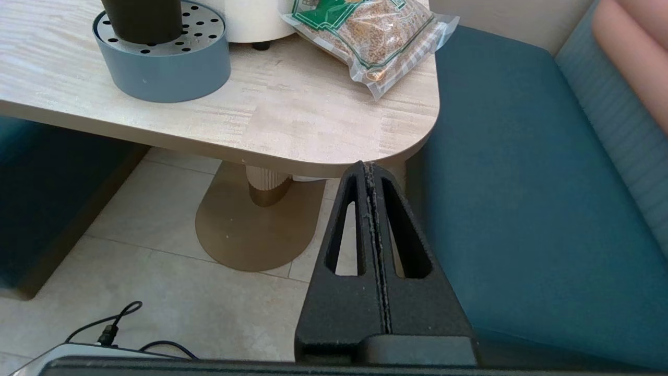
In camera coordinates, the surface at (22,316) has a depth of 84.0 cm.
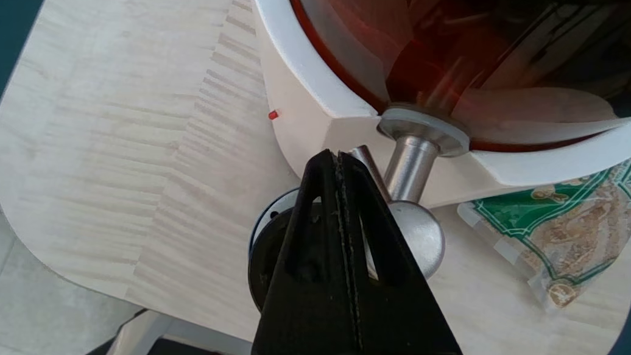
In camera coordinates, the surface at (53,38) has a depth of 38.5 cm.
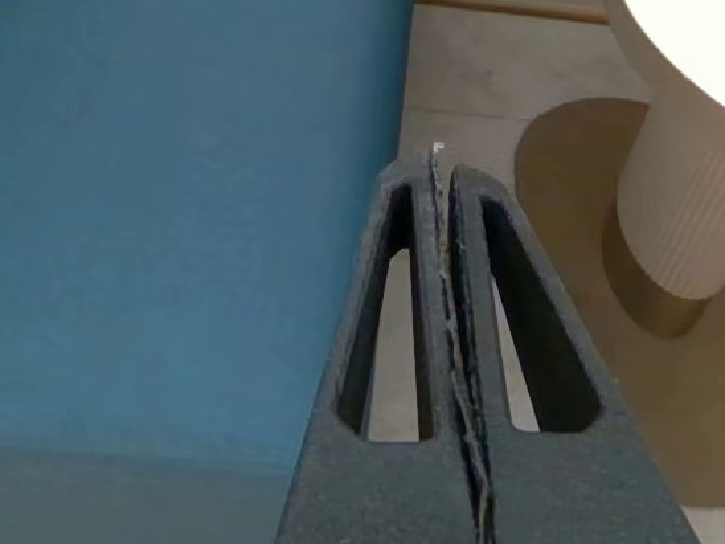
In camera coordinates, the surface at (56,156) has a depth of 68.3 cm.
